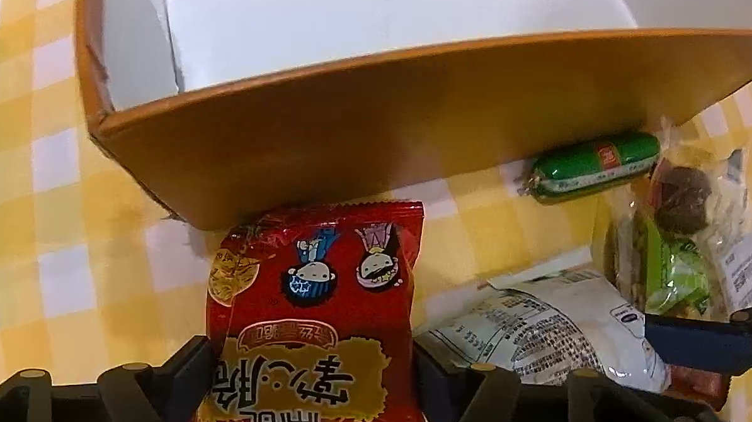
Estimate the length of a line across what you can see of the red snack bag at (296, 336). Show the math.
Actual span ≈ 6.6 cm
Endpoints: (206, 332), (412, 343)
Span in pixels = sqrt((412 - 206)^2 + (343 - 332)^2) = 206 px
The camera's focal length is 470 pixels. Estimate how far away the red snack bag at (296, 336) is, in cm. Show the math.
Distance from the camera = focal length * actual span / span in pixels = 470 * 6.6 / 206 = 15.1 cm
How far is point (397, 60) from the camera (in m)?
0.097
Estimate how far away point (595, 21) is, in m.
0.231
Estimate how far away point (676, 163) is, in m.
0.179
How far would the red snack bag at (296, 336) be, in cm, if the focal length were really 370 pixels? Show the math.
Distance from the camera = focal length * actual span / span in pixels = 370 * 6.6 / 206 = 11.9 cm
